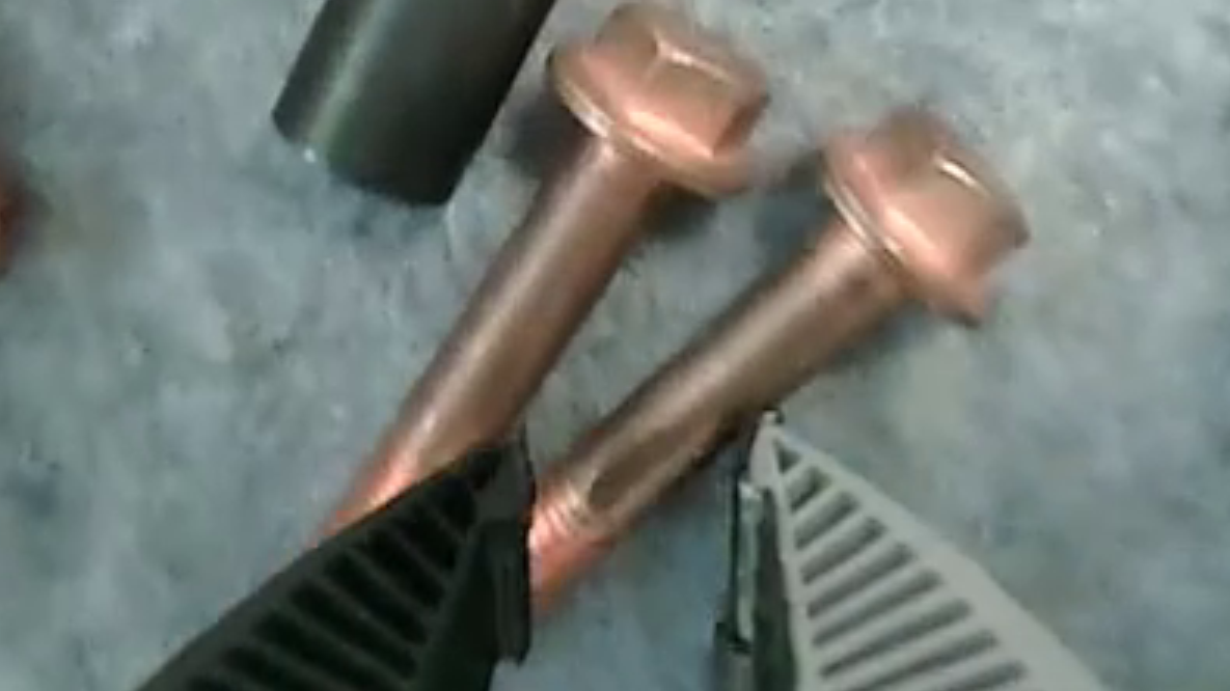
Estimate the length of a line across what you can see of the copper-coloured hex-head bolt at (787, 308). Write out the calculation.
Actual size ≈ 4.8 cm
Opposite edges: (565, 455), (991, 174)
Size in pixels = √((991 - 565)² + (455 - 174)²) = 510 px
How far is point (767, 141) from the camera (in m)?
0.136
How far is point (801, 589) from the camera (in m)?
0.106
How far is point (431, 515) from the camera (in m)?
0.118
